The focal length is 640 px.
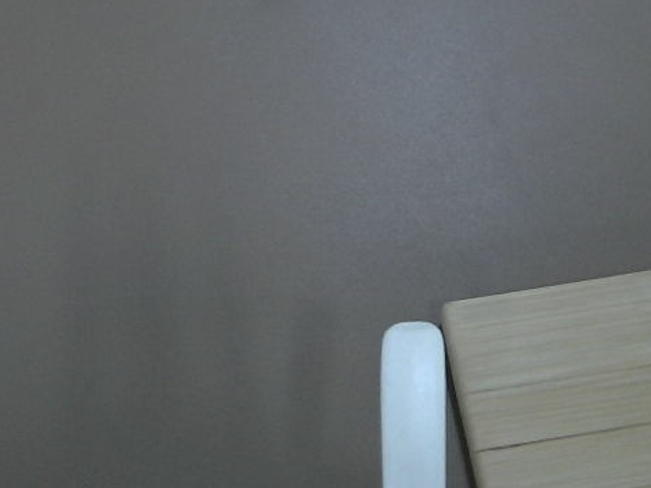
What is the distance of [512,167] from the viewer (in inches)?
12.56

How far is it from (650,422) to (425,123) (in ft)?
0.587

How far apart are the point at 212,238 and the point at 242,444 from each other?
0.101 m

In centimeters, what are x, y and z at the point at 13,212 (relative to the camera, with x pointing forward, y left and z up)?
(33.8, 16.0, 1.6)

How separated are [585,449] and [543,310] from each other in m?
0.058

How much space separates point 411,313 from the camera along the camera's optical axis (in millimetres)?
291

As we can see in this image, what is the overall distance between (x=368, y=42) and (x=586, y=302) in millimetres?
191

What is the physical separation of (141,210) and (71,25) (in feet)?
0.468

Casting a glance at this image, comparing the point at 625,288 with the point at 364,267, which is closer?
the point at 625,288

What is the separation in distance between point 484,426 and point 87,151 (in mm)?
247

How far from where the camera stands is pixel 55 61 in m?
0.381

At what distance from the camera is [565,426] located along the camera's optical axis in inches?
9.65

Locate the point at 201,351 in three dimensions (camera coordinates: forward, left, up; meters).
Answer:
(0.294, 0.056, -0.049)

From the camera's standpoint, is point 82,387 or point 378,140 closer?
point 82,387

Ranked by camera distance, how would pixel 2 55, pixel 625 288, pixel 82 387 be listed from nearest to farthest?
1. pixel 625 288
2. pixel 82 387
3. pixel 2 55

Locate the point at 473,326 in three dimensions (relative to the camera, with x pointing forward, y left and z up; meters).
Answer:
(0.267, -0.063, -0.035)

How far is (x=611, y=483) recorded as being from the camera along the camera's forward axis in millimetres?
234

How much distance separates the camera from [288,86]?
356mm

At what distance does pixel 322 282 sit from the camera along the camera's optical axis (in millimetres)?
303

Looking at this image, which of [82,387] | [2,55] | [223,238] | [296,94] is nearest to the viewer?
[82,387]

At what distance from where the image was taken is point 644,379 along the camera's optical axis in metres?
0.250

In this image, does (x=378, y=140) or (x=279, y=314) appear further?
(x=378, y=140)

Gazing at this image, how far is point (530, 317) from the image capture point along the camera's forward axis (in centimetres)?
26.6
